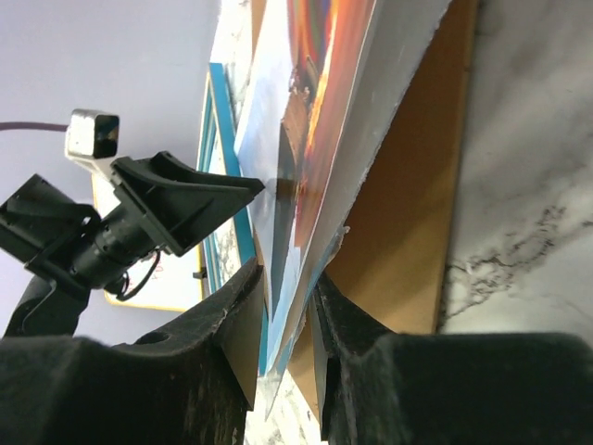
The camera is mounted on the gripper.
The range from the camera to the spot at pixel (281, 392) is 40.1 centimeters.
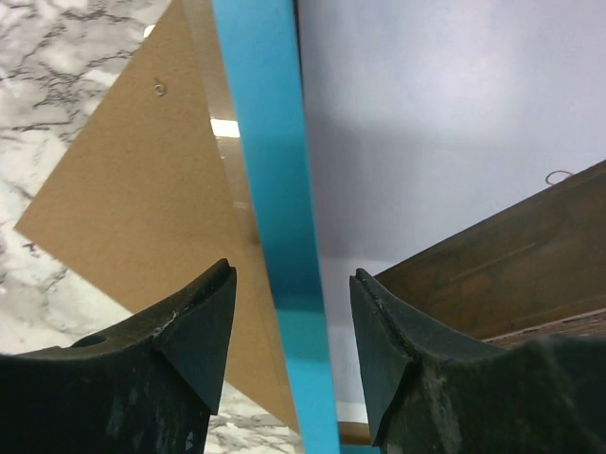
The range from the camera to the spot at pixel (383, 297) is 10.6 centimeters.
